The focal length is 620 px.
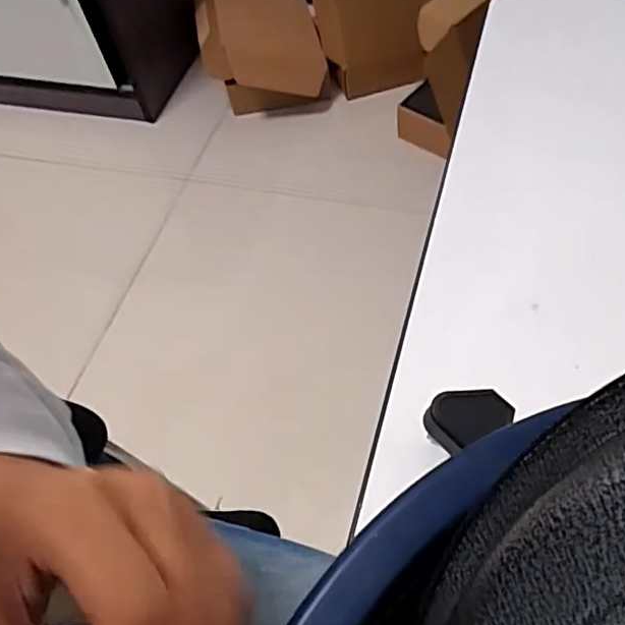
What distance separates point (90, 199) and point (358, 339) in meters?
0.734

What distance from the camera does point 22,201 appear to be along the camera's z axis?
1689mm

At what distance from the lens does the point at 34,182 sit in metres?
1.662

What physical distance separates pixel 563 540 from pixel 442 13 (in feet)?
4.218

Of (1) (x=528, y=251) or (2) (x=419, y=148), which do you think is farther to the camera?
(2) (x=419, y=148)

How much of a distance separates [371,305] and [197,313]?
0.463 meters

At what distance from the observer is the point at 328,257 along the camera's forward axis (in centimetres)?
150.3

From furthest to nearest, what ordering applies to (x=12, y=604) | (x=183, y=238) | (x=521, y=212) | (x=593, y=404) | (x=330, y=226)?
1. (x=183, y=238)
2. (x=330, y=226)
3. (x=521, y=212)
4. (x=12, y=604)
5. (x=593, y=404)

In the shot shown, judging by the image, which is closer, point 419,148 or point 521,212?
point 521,212

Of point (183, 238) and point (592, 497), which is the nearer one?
point (592, 497)

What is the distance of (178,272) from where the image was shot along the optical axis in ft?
5.470

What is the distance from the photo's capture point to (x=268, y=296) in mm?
1623

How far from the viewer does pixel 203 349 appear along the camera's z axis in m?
1.723

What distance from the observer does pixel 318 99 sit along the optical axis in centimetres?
157.4

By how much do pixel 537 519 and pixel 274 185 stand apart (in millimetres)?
1364

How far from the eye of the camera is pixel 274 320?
1650mm

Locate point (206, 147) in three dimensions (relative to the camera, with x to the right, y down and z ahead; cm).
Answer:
(-23.7, -37.4, 156.5)

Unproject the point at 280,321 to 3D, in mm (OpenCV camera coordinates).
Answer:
(-76, 29, 1649)

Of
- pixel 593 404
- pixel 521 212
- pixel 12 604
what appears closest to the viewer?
pixel 593 404

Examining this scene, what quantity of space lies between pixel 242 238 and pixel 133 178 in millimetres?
286

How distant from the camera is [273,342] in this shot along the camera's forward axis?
5.514 feet

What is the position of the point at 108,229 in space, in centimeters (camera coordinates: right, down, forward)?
(-49.7, -19.4, 167.7)

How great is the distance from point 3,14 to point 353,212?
87.0cm
